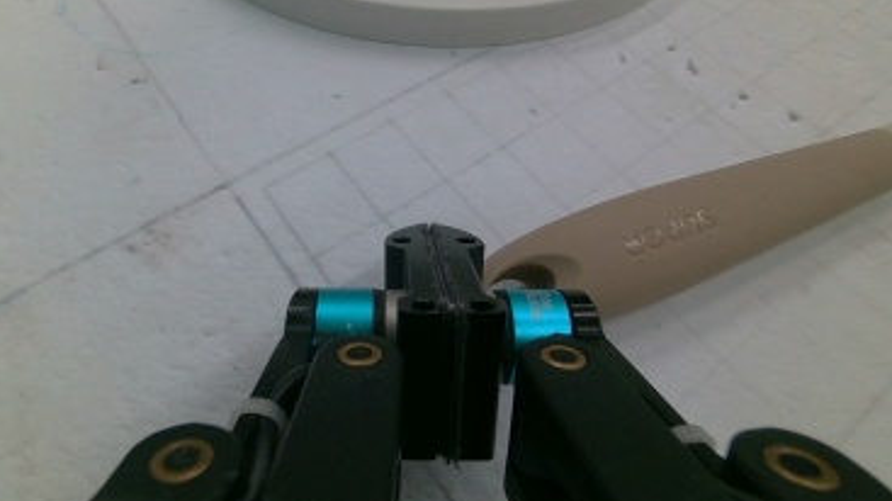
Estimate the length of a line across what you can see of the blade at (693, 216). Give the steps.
Physical span ≈ 2.1 cm
Edge pixels: (682, 182), (713, 274)
Span in the image = √((713 − 682)² + (274 − 182)²) = 97 px
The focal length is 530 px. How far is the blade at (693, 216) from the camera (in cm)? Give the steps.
Distance = focal length × physical span / span in the image = 530 × 2.1 / 97 = 11.5 cm
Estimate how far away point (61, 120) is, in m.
0.144
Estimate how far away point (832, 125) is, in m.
0.149
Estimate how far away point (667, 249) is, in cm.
11.1
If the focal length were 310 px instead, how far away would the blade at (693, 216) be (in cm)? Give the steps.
Distance = focal length × physical span / span in the image = 310 × 2.1 / 97 = 6.7 cm
